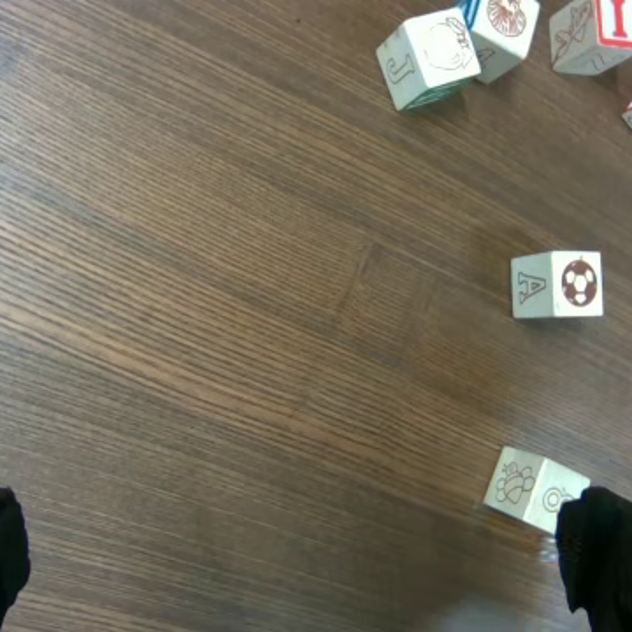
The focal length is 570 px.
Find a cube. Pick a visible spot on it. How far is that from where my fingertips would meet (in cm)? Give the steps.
Where the fingertips would meet: pixel (295, 519), depth ≈ 9.5 cm
Cube: pixel (538, 488), depth ≈ 25.2 cm
Ahead = object depth - fingertip depth = 25.2 - 9.5 = 15.7 cm
Right of the fingertips ≈ 10.6 cm
Down from the fingertips ≈ 4.2 cm
Total distance = √(ahead² + right² + down²) = √(15.7² + 10.6² + 4.2²) = 19.4 cm
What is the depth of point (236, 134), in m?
0.244
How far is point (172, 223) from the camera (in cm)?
23.4
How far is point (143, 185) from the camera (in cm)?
23.1
